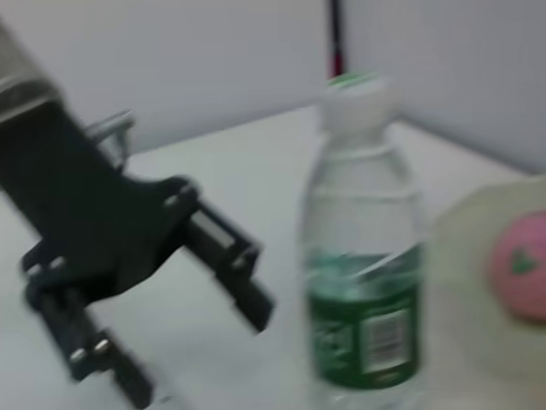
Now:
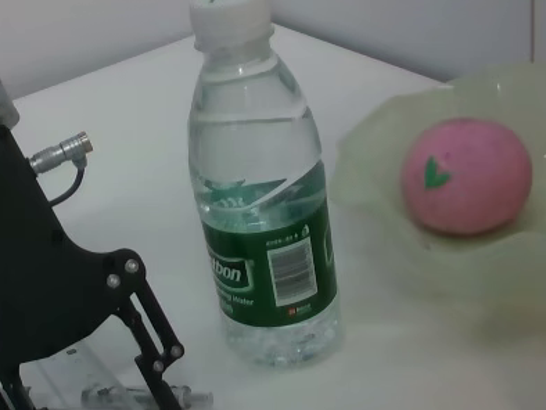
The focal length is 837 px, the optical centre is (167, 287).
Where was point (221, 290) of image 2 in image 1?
[317, 350]
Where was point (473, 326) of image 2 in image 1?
out of view
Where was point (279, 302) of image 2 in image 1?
[370, 367]
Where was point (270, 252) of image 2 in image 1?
[366, 320]
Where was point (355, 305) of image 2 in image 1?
[438, 378]
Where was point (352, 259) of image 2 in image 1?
[436, 335]
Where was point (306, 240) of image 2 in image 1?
[400, 312]
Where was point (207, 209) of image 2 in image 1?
[311, 276]
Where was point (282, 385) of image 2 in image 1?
out of view
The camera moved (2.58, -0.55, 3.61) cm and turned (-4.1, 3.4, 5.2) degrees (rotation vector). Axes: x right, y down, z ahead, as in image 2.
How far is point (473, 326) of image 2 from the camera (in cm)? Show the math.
Same point in image 1: out of view, so can't triangulate
Estimated depth ≈ 41.4 cm
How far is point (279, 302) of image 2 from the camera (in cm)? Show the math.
Same point in image 1: (370, 367)
Lens distortion: small
Corrected for the turn = (370, 367) rotated by (4.1, -3.4, -5.2) degrees = (321, 290)
Shift in x = 321 - 279 = 42 px
Pixels from centre = 321 - 167 = 154 px
Depth = (focal length × move right - pixels from centre × move ahead) / shift = (837 × 2.58 - 154 × 3.61) / 42 = (2159.46 - 555.94) / 42 = 1603.52 / 42 = 38.2 cm
